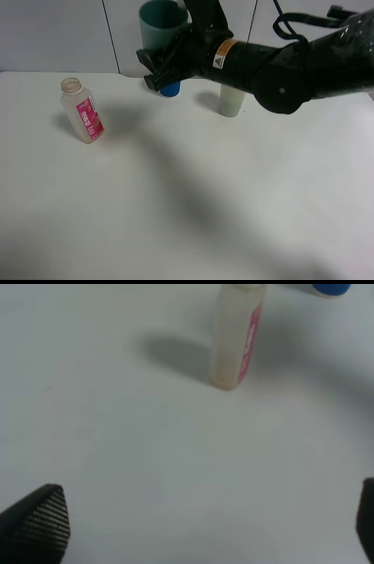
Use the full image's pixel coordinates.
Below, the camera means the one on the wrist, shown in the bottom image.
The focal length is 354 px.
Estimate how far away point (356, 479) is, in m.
0.301
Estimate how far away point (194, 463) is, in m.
0.308
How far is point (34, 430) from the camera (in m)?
0.327
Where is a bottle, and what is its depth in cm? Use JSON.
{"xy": [236, 336], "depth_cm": 31.3}
